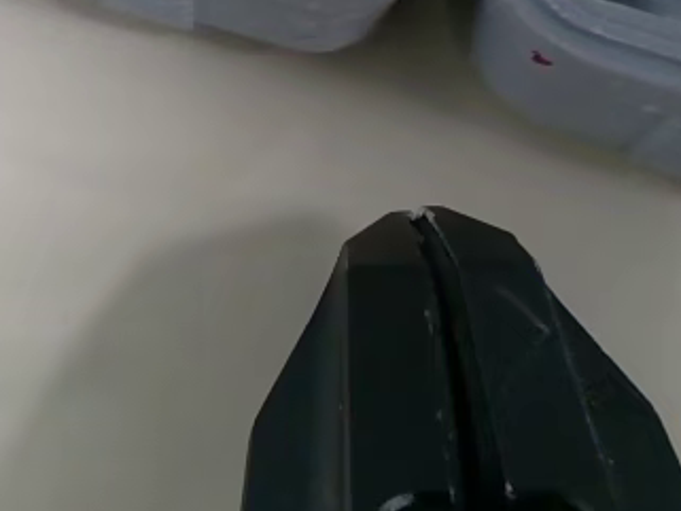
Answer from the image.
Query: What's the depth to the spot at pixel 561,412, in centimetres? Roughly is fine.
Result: 6 centimetres
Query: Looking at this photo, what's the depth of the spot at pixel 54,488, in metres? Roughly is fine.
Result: 0.09 metres
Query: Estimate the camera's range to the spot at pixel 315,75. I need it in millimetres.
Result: 114 millimetres
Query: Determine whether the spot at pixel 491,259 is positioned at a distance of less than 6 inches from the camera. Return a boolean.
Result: true
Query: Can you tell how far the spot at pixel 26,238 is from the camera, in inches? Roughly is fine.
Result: 4 inches
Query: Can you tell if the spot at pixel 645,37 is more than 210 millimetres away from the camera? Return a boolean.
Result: false
